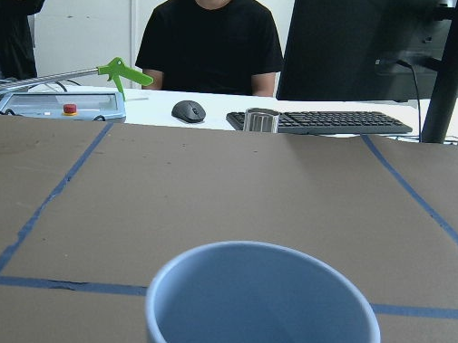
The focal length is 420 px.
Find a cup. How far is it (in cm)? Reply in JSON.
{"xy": [262, 328], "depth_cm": 18.5}
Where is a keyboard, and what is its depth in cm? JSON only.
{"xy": [323, 122], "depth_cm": 102.8}
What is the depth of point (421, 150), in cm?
62.0
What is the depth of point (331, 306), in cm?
16.2
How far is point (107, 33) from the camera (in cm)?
245.1
